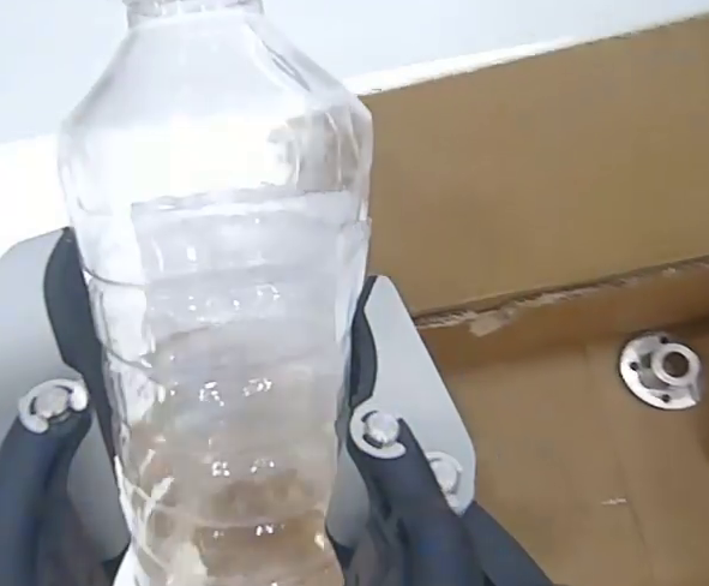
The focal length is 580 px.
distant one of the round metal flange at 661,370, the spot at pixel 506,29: the spot at pixel 506,29
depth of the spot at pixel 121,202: 91 mm
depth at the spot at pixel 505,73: 262 mm
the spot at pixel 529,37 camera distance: 1325 mm
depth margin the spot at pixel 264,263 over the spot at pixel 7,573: 37 mm
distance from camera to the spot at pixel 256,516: 113 mm
